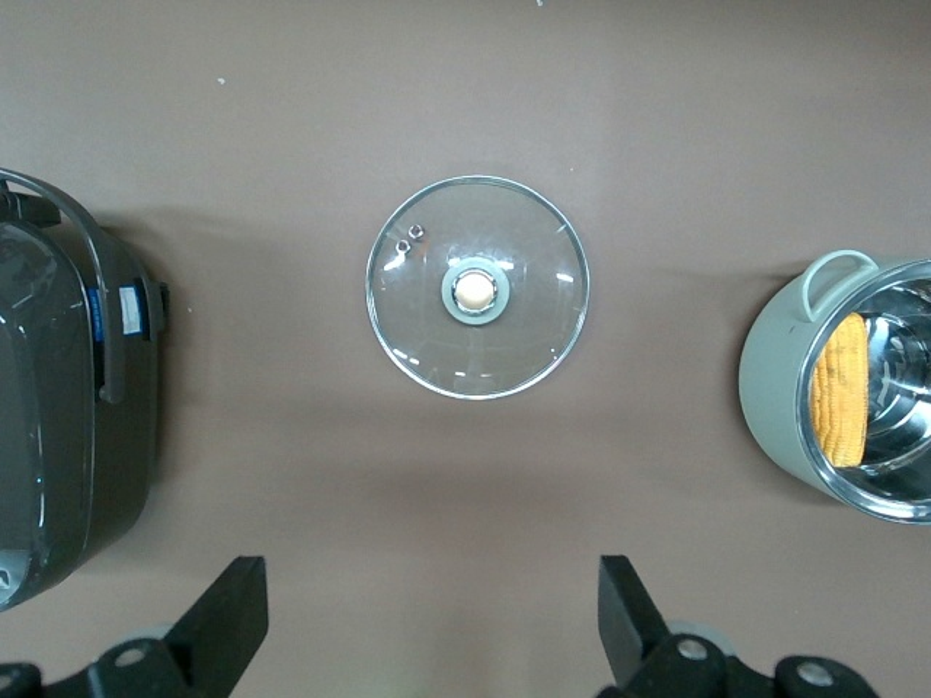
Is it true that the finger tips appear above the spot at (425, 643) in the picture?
yes
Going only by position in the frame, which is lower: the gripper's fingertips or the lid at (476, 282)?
the gripper's fingertips
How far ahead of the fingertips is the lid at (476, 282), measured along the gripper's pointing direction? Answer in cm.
41.9 cm
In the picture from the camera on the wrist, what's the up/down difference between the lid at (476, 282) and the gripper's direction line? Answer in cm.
9.9 cm up
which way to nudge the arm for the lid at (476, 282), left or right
right
